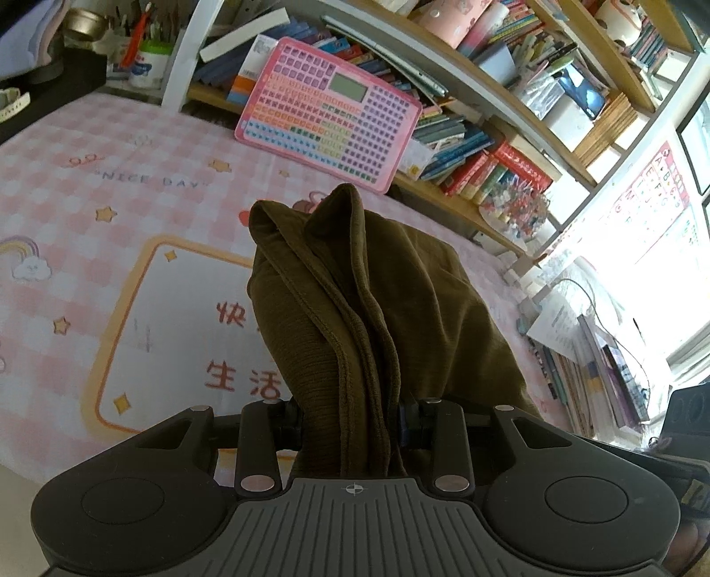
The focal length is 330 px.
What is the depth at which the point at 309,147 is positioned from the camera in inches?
21.38

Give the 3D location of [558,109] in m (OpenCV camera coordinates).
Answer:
(0.425, -0.414, 0.507)

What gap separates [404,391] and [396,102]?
23.92 inches

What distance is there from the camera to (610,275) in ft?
4.263

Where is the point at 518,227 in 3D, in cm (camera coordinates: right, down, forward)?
(43.0, -20.9, 78.6)

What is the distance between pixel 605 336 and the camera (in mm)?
504

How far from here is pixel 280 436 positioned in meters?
0.096

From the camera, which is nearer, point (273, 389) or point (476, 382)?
point (476, 382)

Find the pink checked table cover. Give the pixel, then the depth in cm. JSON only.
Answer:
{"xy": [89, 187], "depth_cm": 27.2}

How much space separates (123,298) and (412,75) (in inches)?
23.17

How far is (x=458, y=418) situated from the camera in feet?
0.291

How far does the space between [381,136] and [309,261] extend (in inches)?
21.54

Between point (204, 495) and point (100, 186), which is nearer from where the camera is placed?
point (204, 495)

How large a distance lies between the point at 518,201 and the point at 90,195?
0.841m

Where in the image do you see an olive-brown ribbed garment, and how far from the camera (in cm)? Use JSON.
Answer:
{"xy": [355, 302], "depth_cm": 12.8}

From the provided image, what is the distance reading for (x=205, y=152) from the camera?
16.88 inches

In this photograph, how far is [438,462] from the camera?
68 mm

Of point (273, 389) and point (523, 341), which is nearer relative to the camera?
point (273, 389)

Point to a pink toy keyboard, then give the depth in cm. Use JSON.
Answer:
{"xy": [329, 116], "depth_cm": 52.8}

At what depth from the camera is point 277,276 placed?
0.134m
